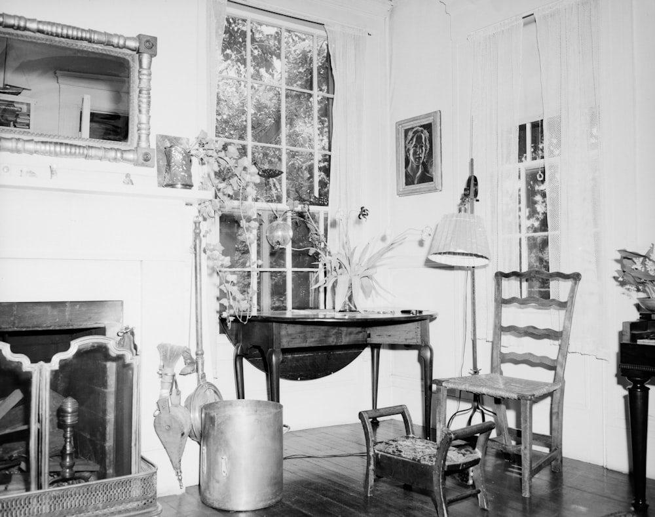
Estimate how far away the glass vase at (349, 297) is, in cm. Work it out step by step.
Edge pixels: (350, 283), (356, 311)
Actual size ~ 17.4 cm
Size in pixels = sqrt((356 - 350)**2 + (311 - 283)**2) = 29 px
Focal length ~ 640 px
Depth = focal length * actual size / size in pixels = 640 * 17.4 / 29 = 384.0 cm
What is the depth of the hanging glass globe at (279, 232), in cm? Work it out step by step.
Edge pixels: (279, 218), (279, 248)
Actual size ~ 17.3 cm
Size in pixels = 248 - 218 = 30 px
Depth = focal length * actual size / size in pixels = 640 * 17.3 / 30 = 369.1 cm
